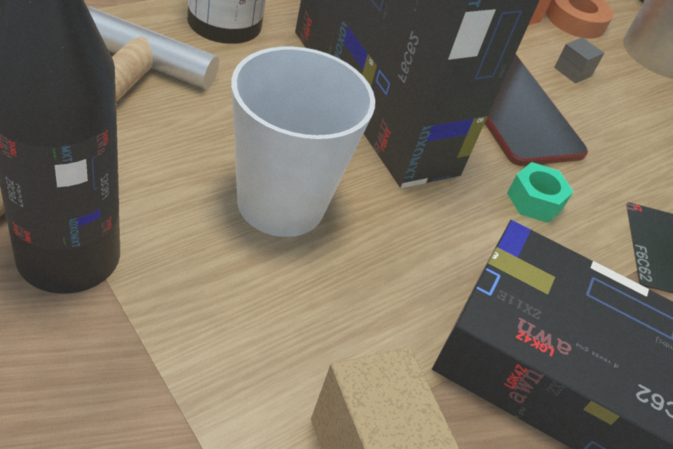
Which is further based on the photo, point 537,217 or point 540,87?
point 540,87

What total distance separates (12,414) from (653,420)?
0.33 m

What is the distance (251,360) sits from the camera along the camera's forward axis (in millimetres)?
417

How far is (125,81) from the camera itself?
1.738ft

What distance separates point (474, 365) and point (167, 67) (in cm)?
32.1

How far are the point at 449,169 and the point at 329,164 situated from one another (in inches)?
5.78

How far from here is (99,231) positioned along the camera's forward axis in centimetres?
39.9

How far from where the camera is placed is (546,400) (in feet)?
1.33

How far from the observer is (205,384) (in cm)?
40.1

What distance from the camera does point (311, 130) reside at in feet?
1.62

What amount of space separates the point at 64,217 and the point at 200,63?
0.21 m

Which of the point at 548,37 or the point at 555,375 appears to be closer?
the point at 555,375

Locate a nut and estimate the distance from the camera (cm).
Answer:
(538,200), 53.2 cm

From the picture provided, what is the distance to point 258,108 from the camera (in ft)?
1.55

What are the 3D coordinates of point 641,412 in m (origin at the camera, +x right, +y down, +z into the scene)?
(0.162, 0.100, 0.388)

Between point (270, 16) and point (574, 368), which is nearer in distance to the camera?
point (574, 368)

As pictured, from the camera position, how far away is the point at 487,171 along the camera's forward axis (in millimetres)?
571

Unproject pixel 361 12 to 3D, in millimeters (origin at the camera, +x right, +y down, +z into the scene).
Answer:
(18, -156, 537)
